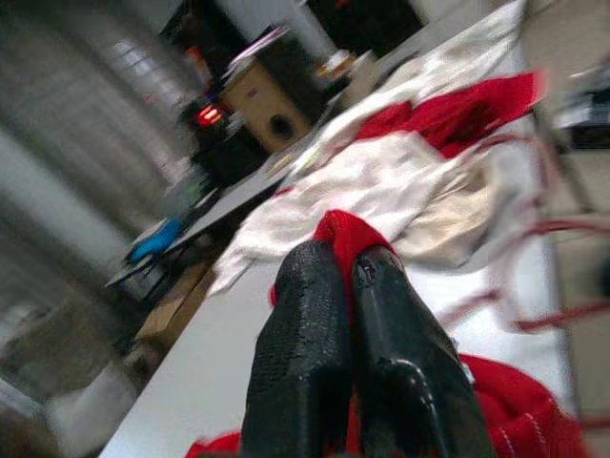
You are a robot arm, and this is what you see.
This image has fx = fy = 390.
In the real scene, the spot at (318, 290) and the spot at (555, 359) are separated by 0.269 meters, point to point.
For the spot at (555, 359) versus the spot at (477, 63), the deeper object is the spot at (477, 63).
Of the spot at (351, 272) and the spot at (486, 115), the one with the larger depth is the spot at (486, 115).
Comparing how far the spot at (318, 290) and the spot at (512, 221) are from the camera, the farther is the spot at (512, 221).
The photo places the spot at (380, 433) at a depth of 0.062 meters.
